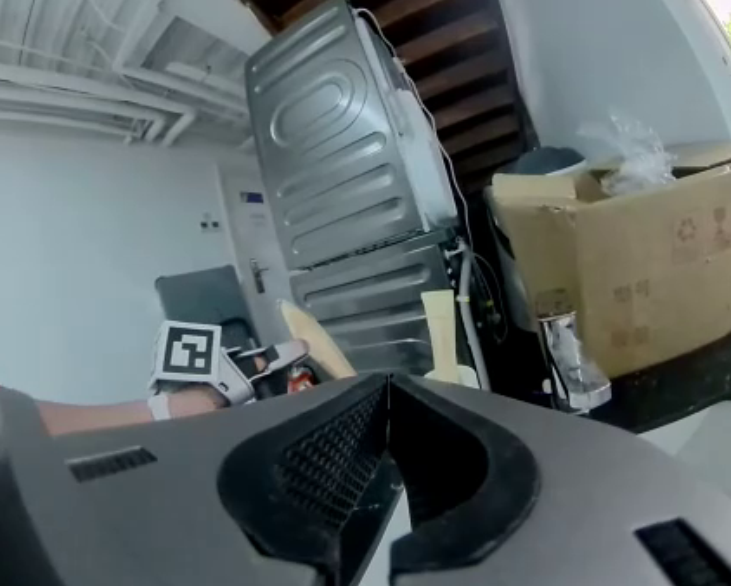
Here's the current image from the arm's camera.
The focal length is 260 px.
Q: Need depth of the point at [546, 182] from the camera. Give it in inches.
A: roughly 24.4 in
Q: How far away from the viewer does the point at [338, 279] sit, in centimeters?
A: roughly 75.6 cm
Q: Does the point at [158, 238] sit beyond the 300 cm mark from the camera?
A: no
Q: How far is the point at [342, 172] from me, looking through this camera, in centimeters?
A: roughly 66.1 cm
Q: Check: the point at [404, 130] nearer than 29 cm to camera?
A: no
